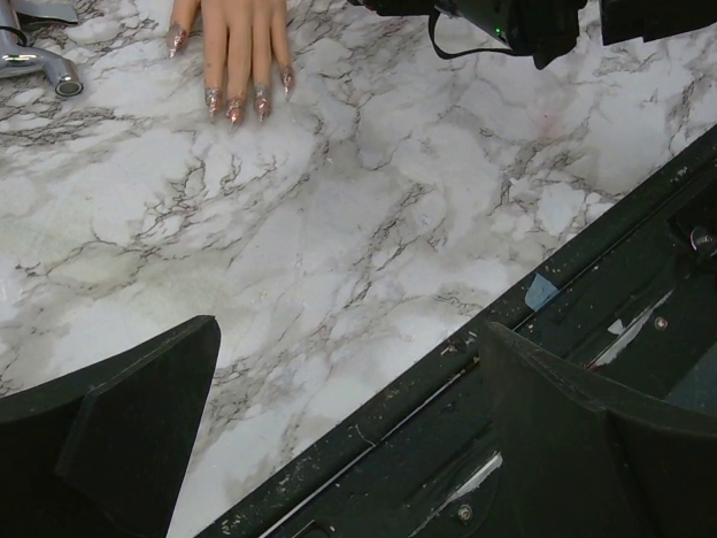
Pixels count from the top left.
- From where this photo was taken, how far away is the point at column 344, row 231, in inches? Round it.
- 14 inches.
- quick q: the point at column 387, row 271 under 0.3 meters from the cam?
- No.
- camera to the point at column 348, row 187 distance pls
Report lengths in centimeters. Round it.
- 37 centimeters.
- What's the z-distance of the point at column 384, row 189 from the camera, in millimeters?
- 378 millimeters.
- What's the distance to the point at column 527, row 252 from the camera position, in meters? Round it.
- 0.39 meters.
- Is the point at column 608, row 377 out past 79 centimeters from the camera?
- No.
